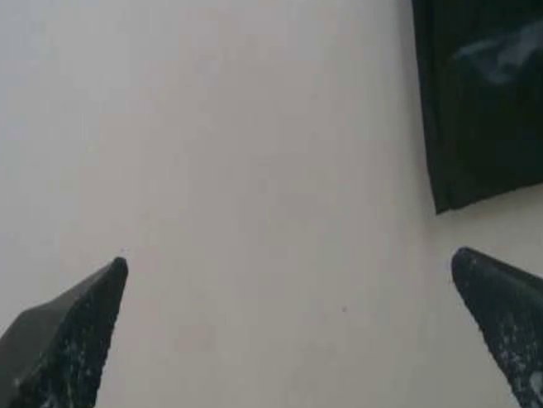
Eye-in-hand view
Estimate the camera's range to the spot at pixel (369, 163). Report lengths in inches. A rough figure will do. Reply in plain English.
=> About 18 inches from the camera.
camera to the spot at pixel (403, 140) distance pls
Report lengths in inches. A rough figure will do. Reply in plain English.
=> Maybe 17 inches.
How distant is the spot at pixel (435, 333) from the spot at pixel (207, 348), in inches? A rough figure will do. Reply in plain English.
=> ~11 inches
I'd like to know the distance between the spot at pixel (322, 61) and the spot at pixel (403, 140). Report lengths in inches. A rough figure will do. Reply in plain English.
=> Close to 4 inches.
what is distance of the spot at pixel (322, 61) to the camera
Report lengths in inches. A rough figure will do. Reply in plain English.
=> I'd say 17 inches.
